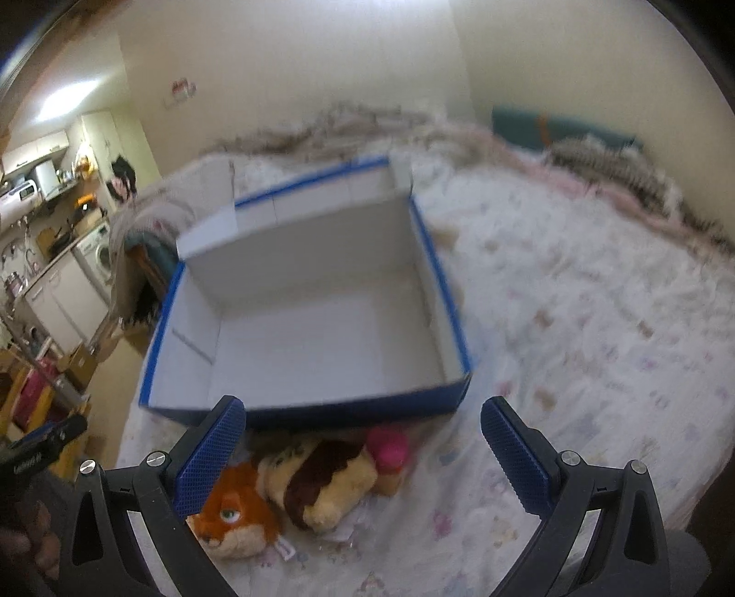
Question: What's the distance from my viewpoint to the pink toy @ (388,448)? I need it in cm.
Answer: 24.0 cm

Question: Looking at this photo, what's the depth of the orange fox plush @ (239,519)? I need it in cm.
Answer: 19.1 cm

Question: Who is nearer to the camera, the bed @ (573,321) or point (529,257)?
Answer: the bed @ (573,321)

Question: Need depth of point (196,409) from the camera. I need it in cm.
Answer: 21.8 cm

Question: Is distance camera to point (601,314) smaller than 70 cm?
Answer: yes

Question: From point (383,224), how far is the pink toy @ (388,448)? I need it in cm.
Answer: 26.0 cm

